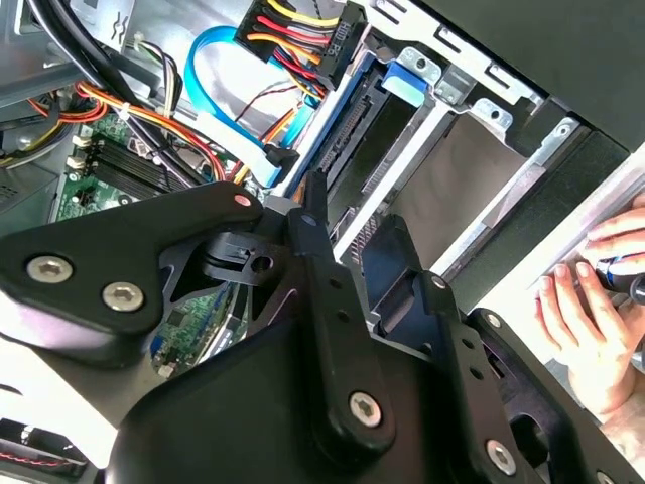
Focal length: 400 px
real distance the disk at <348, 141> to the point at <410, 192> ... 6.2 inches.
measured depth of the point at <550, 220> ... 6.3 inches.
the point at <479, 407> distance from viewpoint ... 3.0 inches.
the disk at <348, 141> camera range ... 6.6 inches.
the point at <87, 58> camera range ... 7.9 inches.
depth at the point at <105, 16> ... 9.0 inches.
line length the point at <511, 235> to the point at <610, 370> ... 13.5 inches.
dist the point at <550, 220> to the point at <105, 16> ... 10.2 inches.
